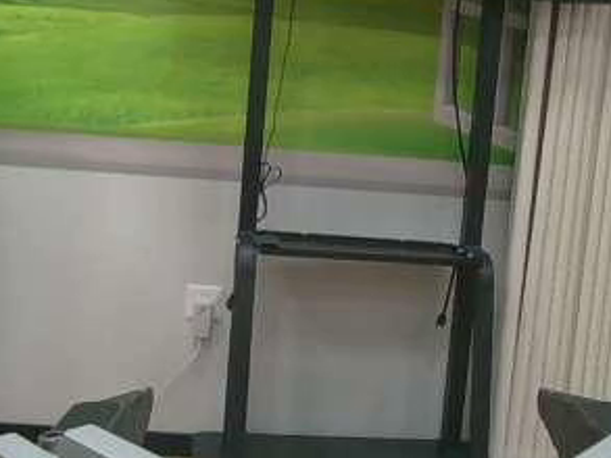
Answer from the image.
Operator: Tell me how far into the scene pixel (422, 15) sits, measured from the camera.
Robot: 6.3 ft.
Operator: Measure how far pixel (163, 282) and pixel (551, 252) are from each other.
Robot: 3.0 ft.
Operator: Need depth of pixel (224, 361) from the camera.
Robot: 6.6 ft.
Operator: What's the camera's distance to pixel (96, 329)?
Robot: 6.5 ft.
Operator: What distance is pixel (551, 252) from the camera at?
Robot: 6.2 ft.
Operator: Compute the norm of the vector from pixel (224, 361) to pixel (422, 15).
Robot: 3.2 ft.
